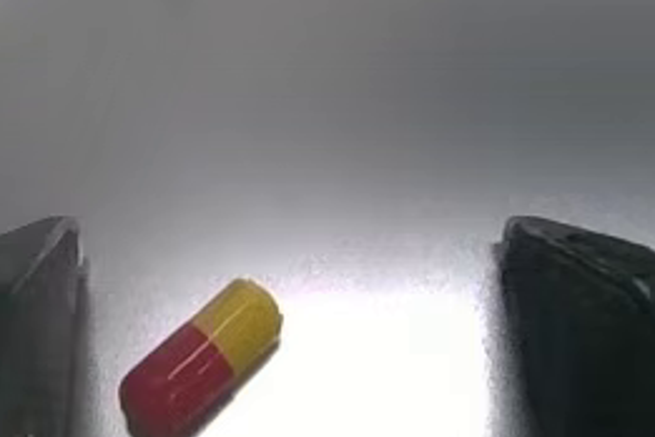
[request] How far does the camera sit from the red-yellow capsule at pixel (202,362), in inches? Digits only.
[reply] 3.7
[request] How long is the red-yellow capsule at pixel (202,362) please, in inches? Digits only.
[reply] 0.7
